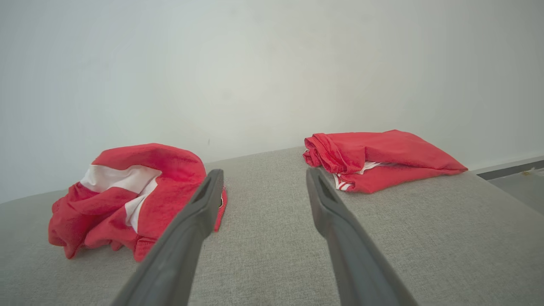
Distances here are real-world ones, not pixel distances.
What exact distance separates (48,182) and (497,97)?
1.415 meters

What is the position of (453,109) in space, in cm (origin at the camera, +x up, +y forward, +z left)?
(17.9, 61.1, -54.6)

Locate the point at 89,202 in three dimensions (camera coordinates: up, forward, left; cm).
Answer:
(-3.6, 21.9, 19.7)

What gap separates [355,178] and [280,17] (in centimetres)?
44.0

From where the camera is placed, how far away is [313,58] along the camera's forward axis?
539 millimetres

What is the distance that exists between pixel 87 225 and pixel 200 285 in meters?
0.147

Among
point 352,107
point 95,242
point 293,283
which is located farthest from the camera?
point 352,107

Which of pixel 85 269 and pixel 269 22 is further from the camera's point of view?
pixel 269 22

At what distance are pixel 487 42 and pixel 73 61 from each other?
1093mm

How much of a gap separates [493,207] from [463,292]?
0.466ft

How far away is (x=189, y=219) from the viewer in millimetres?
78

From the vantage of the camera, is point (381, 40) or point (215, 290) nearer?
point (215, 290)

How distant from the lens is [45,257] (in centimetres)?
26.0

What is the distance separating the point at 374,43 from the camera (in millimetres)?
530

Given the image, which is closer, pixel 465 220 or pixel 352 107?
pixel 465 220

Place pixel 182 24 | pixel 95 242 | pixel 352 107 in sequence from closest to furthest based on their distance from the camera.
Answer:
pixel 95 242, pixel 182 24, pixel 352 107

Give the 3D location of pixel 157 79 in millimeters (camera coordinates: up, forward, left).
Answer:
(232, 533, 298)

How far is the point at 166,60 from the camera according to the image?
51.7 centimetres

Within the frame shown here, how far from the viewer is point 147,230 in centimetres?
22.9

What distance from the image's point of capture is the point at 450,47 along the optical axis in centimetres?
54.0

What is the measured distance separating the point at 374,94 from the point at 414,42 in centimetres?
15.7

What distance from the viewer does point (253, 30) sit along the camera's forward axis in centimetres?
50.4

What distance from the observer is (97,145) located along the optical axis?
1.941 ft
